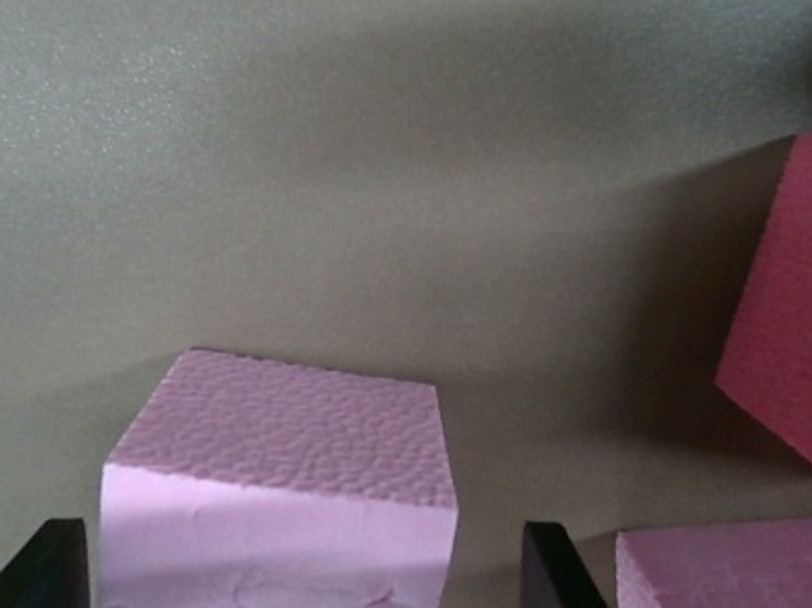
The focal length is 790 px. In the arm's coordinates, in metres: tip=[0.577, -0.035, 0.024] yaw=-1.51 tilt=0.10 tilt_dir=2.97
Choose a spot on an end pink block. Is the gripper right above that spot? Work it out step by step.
End pink block: pixel (798, 588)
Going straight down, the gripper lands at: (303, 570)
Error right in the image ≈ 0.108 m
Error up in the image ≈ -0.010 m
Image right, in the arm's axes = (cos(yaw), sin(yaw)) = (cos(-1.51), sin(-1.51)) = (0.061, -0.998)
Image up, in the arm's axes = (-sin(yaw), cos(yaw)) = (0.998, 0.061)
Move = error right * image right + error up * image up = 0.108 * (0.061, -0.998) + (-0.010) * (0.998, 0.061) = (-0.003, -0.108) m
Target = tip + move = (0.577, -0.035) + (-0.003, -0.108) = (0.574, -0.143) m
Length of the move = sqrt((-0.003)^2 + (-0.108)^2) = 0.108 m
Lined up (within 0.02 m)? 0.108 >= 0.02, so no
